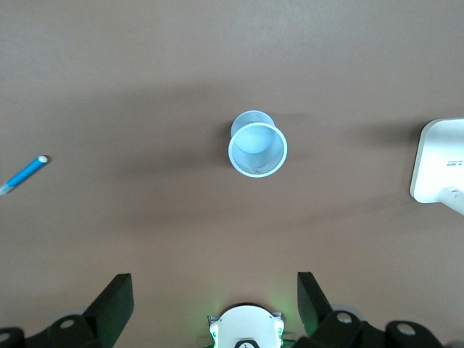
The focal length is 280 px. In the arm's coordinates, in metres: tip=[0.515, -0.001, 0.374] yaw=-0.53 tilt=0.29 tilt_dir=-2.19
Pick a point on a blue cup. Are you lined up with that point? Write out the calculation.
Blue cup: pixel (257, 145)
Spot straight below the gripper: (230, 126)
Gap right in the image ≈ 0.050 m
Gap up in the image ≈ -0.038 m
Image right, in the arm's axes = (cos(yaw), sin(yaw)) = (cos(-0.53), sin(-0.53)) = (0.863, -0.506)
Image up, in the arm's axes = (-sin(yaw), cos(yaw)) = (0.506, 0.863)
Move = gap right × image right + gap up × image up = 0.050 × (0.863, -0.506) + (-0.038) × (0.506, 0.863) = (0.024, -0.058) m
Goal = tip + move = (0.515, -0.001) + (0.024, -0.058) = (0.539, -0.059) m
Length of the move = √(0.024² + (-0.058)²) = 0.063 m
Lined up (within 0.02 m)? 0.063 ≥ 0.02, so no
